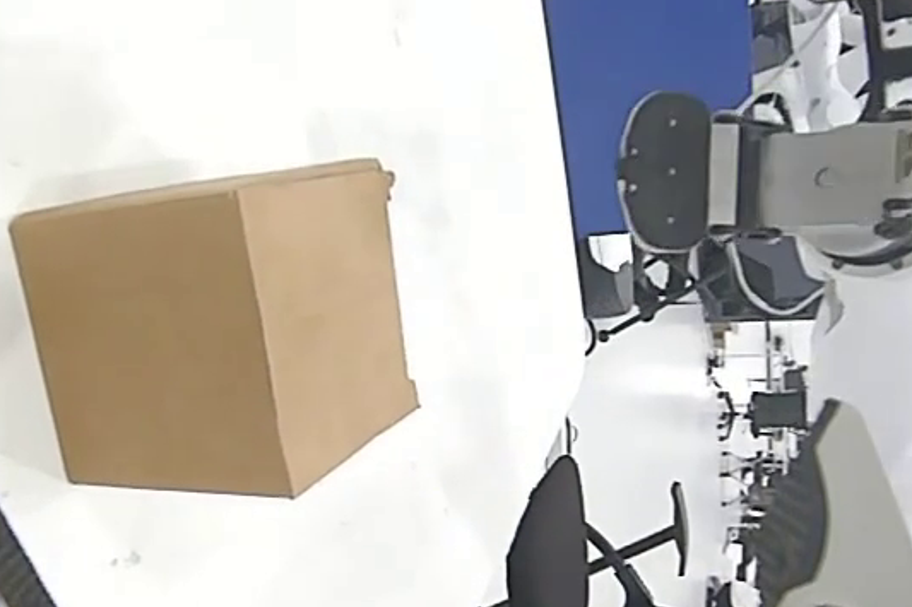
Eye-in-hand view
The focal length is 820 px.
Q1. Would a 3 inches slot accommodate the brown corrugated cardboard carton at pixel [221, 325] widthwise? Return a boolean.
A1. false

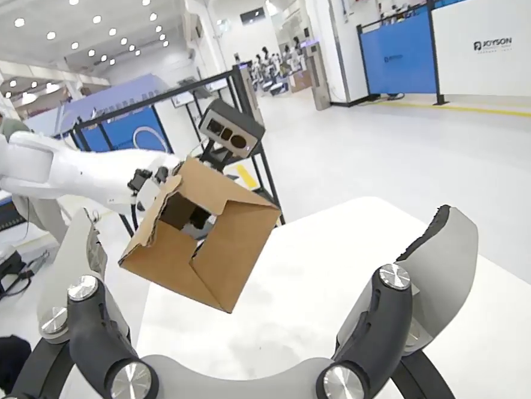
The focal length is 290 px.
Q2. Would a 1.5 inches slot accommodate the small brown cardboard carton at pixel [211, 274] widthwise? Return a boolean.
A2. false

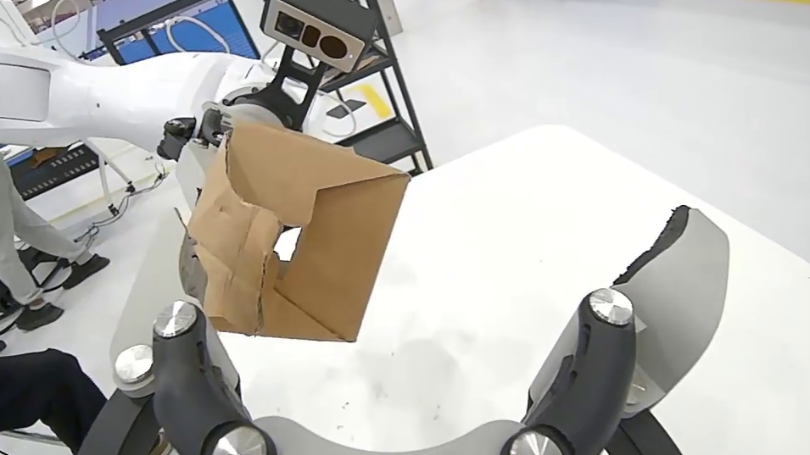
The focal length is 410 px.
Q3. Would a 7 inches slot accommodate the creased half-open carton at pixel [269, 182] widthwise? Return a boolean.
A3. true

